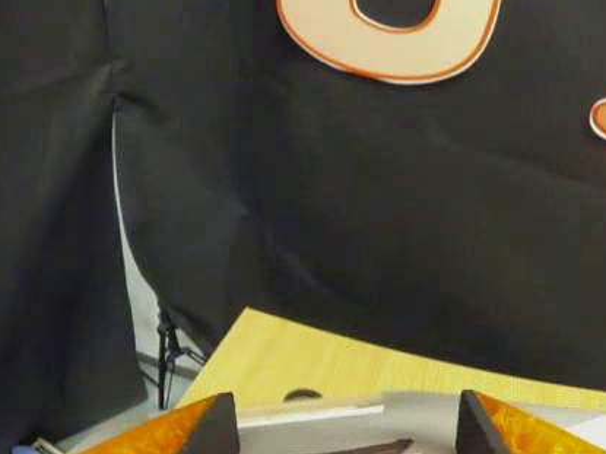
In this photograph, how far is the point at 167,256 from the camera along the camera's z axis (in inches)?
33.49

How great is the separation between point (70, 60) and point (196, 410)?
62.5 cm

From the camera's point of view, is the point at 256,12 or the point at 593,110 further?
the point at 256,12

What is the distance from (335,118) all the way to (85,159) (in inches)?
16.03

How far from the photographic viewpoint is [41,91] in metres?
0.55

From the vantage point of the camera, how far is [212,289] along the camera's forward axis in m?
0.89

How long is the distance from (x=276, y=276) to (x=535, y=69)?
0.53 m

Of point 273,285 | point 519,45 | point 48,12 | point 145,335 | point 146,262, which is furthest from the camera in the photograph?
point 145,335

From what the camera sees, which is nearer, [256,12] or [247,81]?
[256,12]

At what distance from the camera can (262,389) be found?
21.92 inches

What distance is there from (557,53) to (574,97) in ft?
0.19

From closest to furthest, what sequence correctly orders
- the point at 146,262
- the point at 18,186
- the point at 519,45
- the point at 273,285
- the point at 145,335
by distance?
1. the point at 519,45
2. the point at 18,186
3. the point at 273,285
4. the point at 146,262
5. the point at 145,335

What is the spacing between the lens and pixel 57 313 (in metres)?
0.74

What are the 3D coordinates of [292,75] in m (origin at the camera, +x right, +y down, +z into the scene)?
(-0.015, -0.212, 0.549)

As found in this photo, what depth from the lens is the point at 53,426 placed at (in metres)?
0.82

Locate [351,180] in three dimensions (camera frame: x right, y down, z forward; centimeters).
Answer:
(6.1, -6.8, 59.1)

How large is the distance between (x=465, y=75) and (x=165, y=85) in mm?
410

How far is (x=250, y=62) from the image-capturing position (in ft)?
1.88

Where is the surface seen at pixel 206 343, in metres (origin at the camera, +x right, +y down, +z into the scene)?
(-0.224, 0.302, 1.022)

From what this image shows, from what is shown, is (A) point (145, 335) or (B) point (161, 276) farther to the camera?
(A) point (145, 335)

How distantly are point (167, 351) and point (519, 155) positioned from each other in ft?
3.32

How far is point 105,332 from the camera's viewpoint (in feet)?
3.00

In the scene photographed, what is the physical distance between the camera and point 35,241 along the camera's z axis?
0.64 meters
